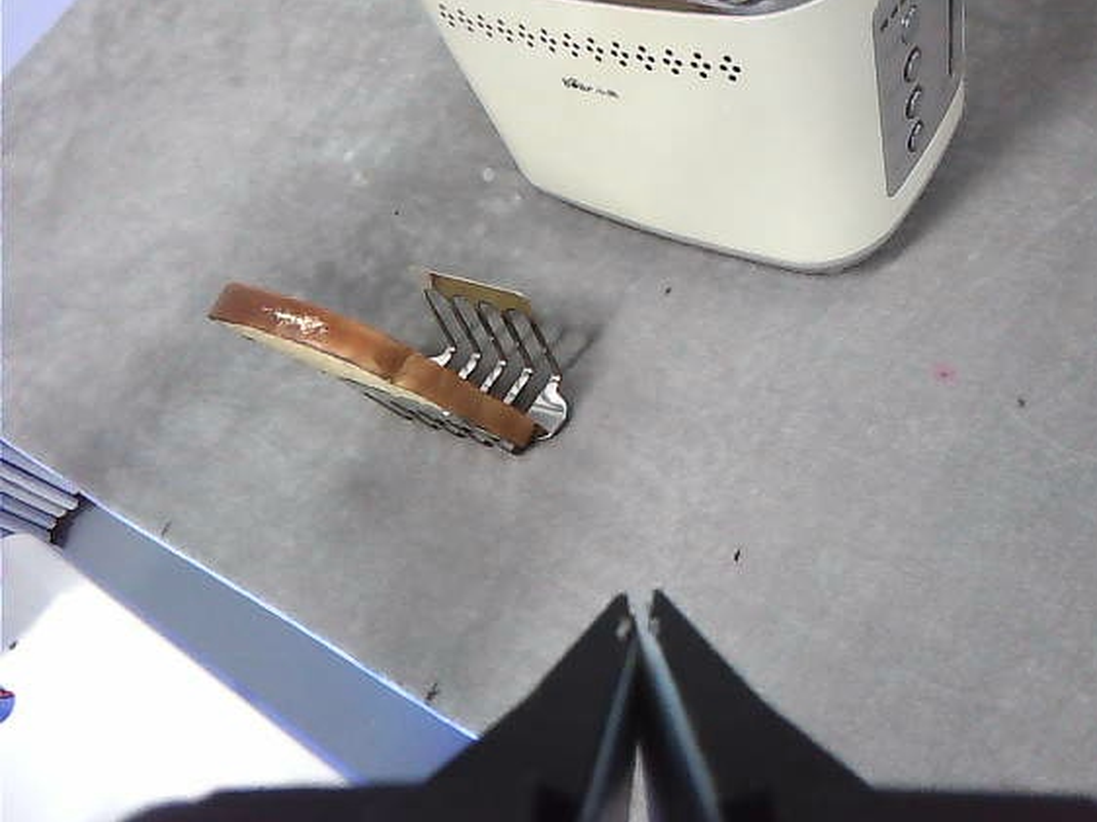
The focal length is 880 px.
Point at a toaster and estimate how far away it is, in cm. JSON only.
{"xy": [770, 122], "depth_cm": 36.9}
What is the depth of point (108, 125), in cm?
75.1
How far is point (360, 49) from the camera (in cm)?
69.2
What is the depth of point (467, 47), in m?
0.44
